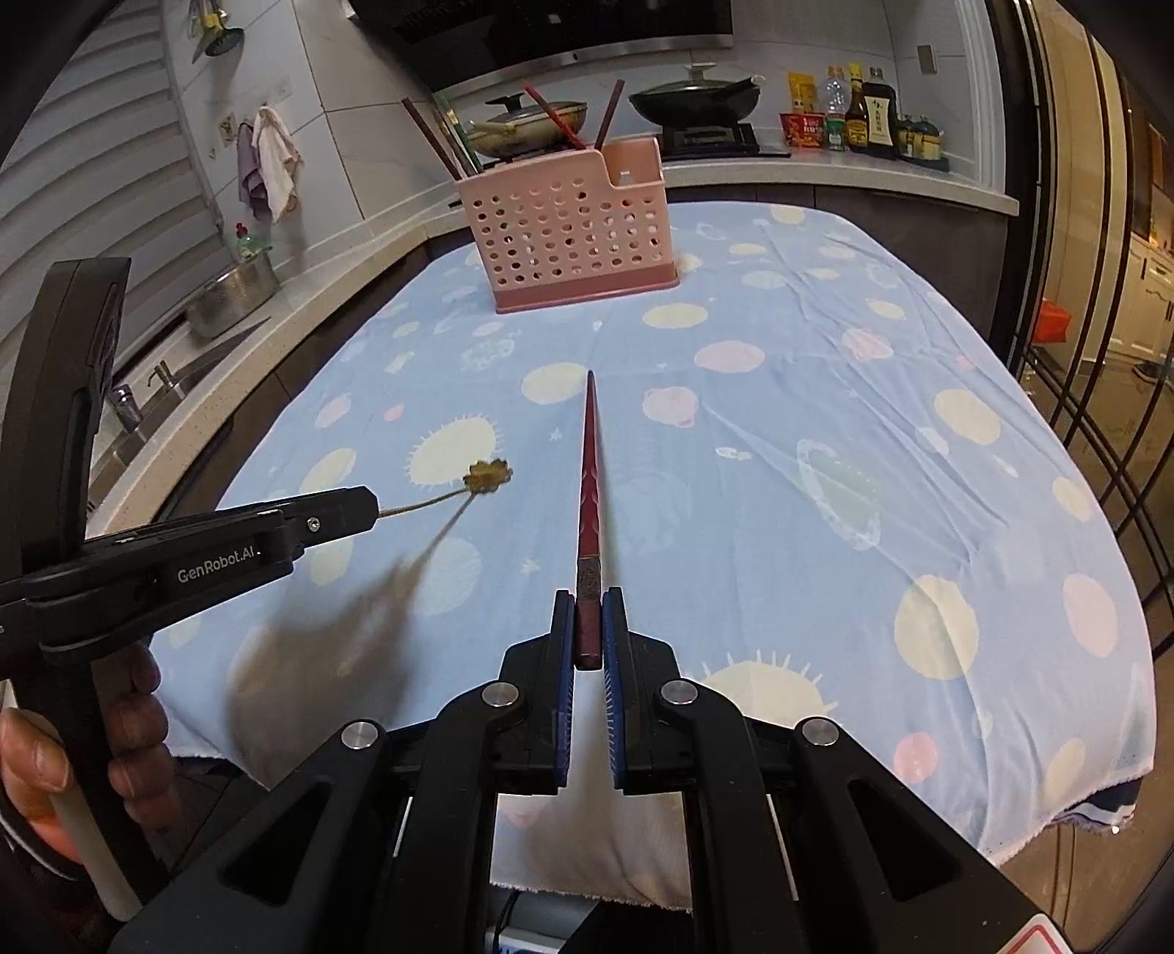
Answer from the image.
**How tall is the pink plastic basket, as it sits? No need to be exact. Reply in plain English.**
Its top is 13 cm up.

